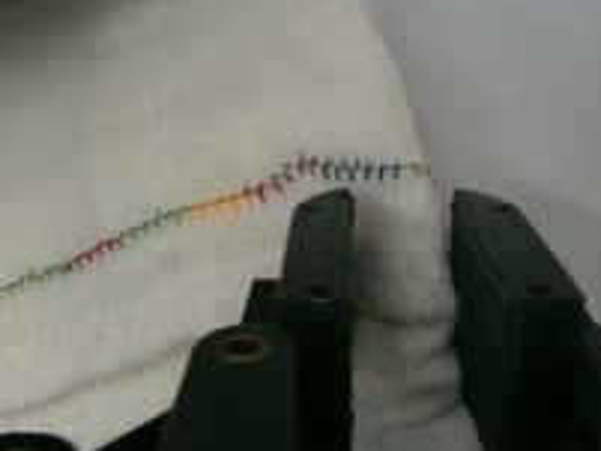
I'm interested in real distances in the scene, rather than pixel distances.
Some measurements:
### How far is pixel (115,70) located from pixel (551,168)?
It's about 9.4 cm.

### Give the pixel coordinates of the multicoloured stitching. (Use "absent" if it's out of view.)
(165,216)

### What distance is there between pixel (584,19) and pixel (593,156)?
roughly 3.2 cm

